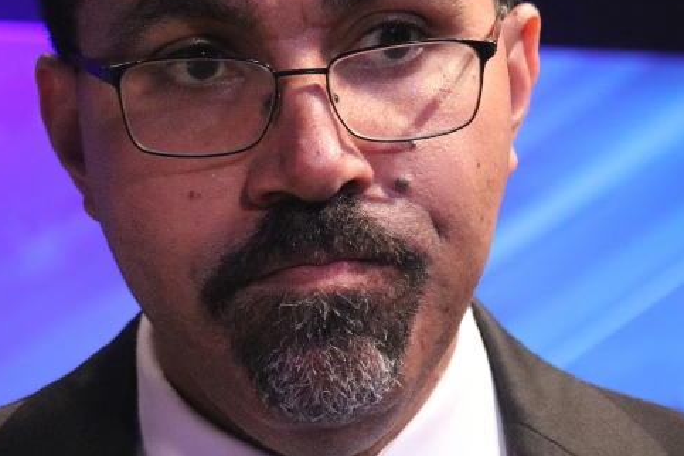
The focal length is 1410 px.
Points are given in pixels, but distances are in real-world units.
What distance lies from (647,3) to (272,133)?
2059mm

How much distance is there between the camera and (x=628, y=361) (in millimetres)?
3100

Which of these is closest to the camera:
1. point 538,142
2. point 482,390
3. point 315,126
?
point 315,126

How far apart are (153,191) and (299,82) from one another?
0.19 meters

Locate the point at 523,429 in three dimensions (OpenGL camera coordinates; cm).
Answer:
(20, -22, -156)

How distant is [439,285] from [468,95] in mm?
197

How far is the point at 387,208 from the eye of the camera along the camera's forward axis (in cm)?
136

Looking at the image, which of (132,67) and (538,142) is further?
(538,142)

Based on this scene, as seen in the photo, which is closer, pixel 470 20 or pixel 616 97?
pixel 470 20

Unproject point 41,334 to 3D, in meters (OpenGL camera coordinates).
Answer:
(-0.57, -0.20, -2.69)

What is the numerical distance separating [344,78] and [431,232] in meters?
0.17

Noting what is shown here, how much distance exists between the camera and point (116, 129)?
146 centimetres

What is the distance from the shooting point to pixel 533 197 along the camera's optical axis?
306 cm

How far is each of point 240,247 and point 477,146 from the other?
269 millimetres

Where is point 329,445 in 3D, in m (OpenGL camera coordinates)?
(-0.01, -0.22, -1.43)

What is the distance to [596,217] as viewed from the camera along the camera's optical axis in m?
3.12

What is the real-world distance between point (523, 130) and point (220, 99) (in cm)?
177

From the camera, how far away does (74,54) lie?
1553 mm

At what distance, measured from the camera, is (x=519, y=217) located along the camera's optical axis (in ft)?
9.97

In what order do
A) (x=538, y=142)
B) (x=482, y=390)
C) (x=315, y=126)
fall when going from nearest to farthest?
1. (x=315, y=126)
2. (x=482, y=390)
3. (x=538, y=142)

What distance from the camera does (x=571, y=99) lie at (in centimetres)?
312

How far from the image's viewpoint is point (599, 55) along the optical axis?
3.16 meters

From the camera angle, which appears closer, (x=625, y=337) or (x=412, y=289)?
(x=412, y=289)
